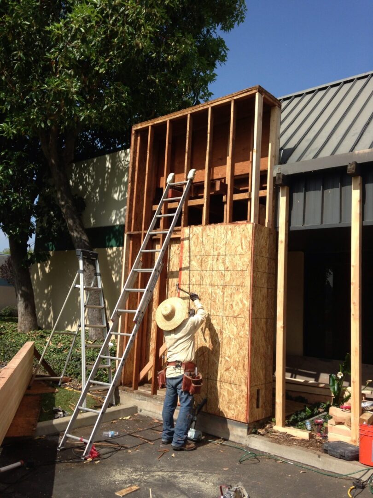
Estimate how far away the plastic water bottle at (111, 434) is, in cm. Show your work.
Opposite edges: (102, 434), (118, 434)
True size ≈ 25.8 cm
Size in the image = 118 − 102 = 16 px
Focal length ≈ 430 px
Depth = focal length × true size ÷ size in the image = 430 × 25.8 ÷ 16 = 693.4 cm
